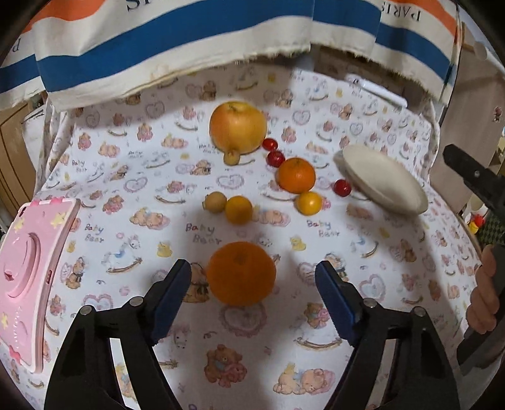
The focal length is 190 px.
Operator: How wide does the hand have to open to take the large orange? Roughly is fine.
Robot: 5 centimeters
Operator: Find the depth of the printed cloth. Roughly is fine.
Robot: 24 centimeters
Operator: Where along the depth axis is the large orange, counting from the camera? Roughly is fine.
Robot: 12 centimeters
